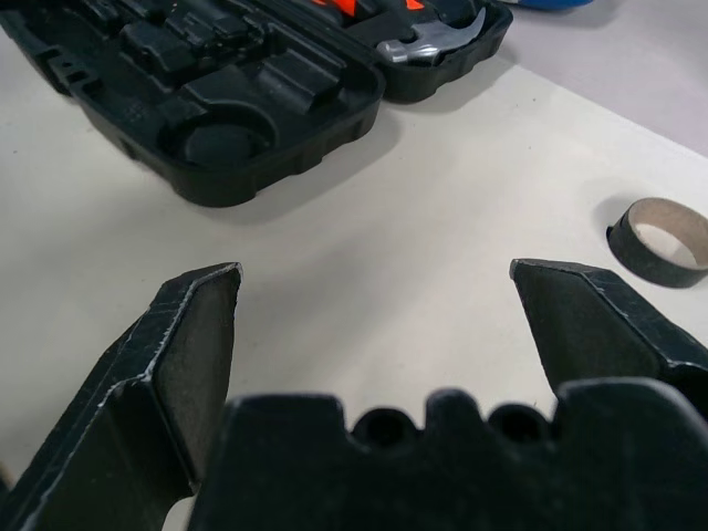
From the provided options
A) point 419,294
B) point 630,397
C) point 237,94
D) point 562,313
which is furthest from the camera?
point 237,94

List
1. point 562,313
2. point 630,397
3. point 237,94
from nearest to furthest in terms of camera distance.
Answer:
point 630,397 → point 562,313 → point 237,94

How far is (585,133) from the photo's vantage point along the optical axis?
0.270m

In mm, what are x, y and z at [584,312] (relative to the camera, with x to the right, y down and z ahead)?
(39, 8, 75)

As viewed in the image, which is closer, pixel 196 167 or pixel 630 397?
pixel 630 397

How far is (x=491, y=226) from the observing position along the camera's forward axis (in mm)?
217

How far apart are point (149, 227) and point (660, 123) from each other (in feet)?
1.027

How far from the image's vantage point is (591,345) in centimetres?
7.3

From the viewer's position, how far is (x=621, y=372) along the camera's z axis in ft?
0.217

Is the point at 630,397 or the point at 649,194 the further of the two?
the point at 649,194

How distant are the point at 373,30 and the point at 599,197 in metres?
0.170

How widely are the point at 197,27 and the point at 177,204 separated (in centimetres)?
12.6

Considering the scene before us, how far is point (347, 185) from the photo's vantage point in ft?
0.738

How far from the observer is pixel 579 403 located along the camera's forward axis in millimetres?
49

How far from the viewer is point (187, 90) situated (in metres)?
0.229

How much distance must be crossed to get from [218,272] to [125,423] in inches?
1.37

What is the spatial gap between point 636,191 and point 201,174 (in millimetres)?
226

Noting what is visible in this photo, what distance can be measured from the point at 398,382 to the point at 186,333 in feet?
0.362

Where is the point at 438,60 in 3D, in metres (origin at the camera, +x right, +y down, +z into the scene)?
(0.054, -0.129, 0.280)

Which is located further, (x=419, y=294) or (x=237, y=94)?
(x=237, y=94)

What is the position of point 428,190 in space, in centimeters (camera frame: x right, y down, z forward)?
(3.9, -3.7, 22.7)

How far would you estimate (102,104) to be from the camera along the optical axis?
221mm

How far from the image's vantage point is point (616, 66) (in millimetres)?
325
